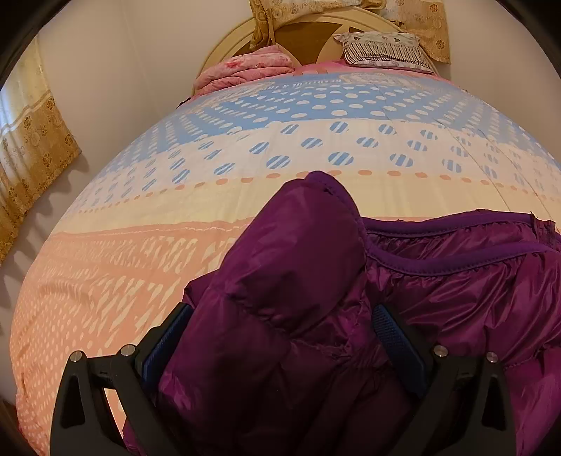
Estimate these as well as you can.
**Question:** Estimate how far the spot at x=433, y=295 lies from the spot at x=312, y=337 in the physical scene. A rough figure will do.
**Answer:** 3 inches

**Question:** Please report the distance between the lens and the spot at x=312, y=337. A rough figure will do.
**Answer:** 3 inches or so.

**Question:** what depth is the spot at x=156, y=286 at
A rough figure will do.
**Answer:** The camera is 6 inches from the spot at x=156, y=286.

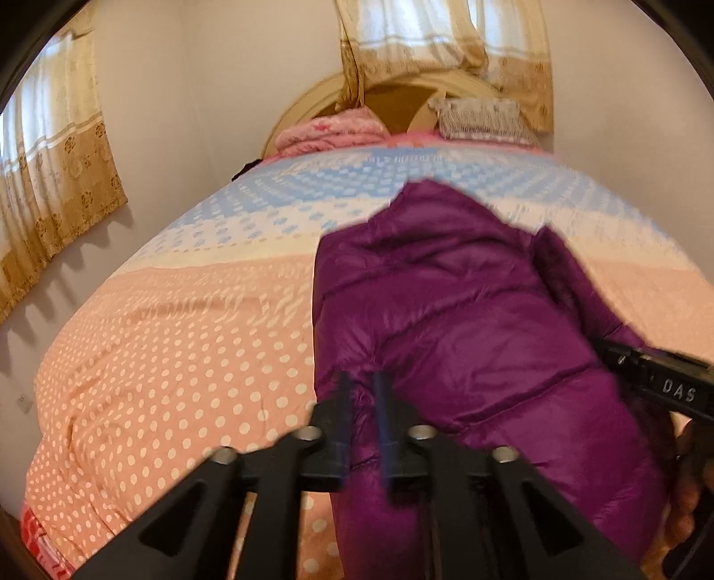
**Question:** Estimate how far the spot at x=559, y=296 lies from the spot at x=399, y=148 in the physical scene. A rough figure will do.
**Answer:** 42 inches

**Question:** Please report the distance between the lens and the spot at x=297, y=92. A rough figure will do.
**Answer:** 53 inches or so.

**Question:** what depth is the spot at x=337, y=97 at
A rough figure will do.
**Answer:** The camera is 53 inches from the spot at x=337, y=97.

